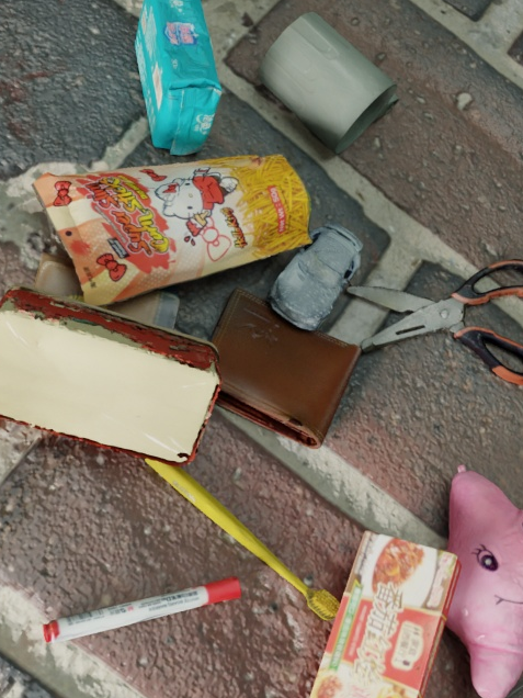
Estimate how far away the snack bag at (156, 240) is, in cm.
81.9
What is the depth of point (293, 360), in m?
0.812
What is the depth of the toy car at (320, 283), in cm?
86.0
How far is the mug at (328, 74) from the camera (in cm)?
94.2
